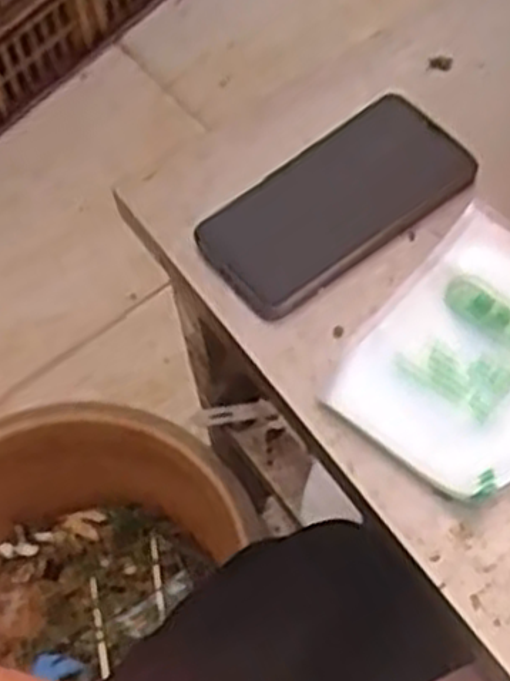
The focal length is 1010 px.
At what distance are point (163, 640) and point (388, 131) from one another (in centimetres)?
32.9

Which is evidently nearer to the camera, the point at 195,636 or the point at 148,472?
the point at 195,636

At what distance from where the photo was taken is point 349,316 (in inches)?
22.31

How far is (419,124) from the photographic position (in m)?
0.629

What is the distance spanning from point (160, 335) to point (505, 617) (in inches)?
27.99

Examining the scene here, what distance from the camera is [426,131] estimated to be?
0.628 m

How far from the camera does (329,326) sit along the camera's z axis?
563 millimetres

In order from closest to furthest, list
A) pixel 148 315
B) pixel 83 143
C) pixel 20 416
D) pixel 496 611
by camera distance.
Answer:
1. pixel 496 611
2. pixel 20 416
3. pixel 148 315
4. pixel 83 143

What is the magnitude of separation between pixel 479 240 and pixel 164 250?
17.6cm

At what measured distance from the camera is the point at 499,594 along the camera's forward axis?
46.7cm

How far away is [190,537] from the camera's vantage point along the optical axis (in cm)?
96.6

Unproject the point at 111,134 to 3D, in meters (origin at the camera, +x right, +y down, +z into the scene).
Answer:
(-0.182, -0.254, 1.336)

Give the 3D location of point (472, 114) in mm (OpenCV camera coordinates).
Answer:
(130, -132, 641)

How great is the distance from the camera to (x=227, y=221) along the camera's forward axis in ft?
1.958

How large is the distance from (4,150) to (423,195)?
84.1cm

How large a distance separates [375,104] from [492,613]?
32.0 centimetres

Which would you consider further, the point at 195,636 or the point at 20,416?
the point at 20,416

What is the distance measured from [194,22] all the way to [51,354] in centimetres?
55.0

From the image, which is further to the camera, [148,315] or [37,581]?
[148,315]

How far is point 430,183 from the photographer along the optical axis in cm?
60.8

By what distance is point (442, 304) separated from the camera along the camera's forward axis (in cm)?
55.2

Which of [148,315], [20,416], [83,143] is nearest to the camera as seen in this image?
[20,416]

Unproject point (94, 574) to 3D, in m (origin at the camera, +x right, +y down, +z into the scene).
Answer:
(-0.157, 0.228, 0.959)
